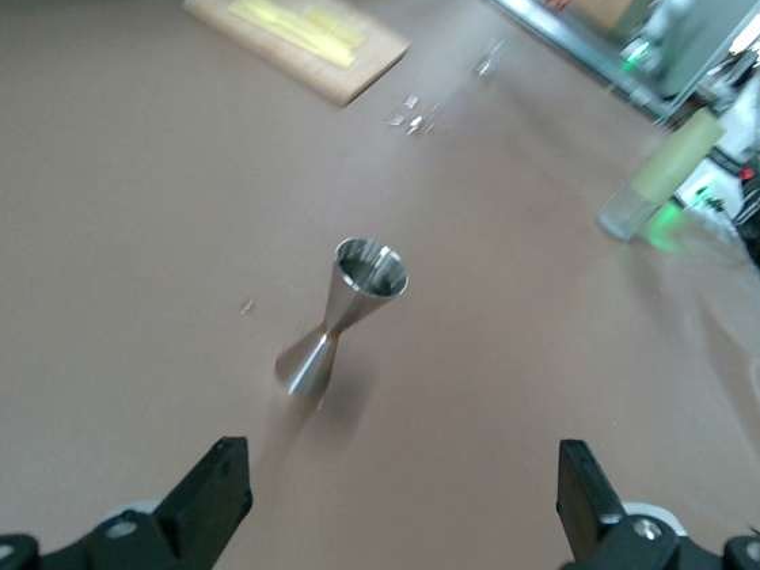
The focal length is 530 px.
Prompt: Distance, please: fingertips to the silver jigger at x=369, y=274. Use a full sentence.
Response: The gap from the gripper tips to the silver jigger at x=369, y=274 is around 17.4 centimetres.

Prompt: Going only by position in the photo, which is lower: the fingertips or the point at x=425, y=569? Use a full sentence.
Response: In the photo, the point at x=425, y=569 appears lower than the fingertips.

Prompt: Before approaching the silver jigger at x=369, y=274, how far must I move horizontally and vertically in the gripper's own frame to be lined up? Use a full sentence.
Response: The alignment correction needed for the silver jigger at x=369, y=274 in the end effector's frame is 3.3 centimetres to the left and 3.2 centimetres up.

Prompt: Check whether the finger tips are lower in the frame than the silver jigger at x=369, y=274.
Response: Yes.

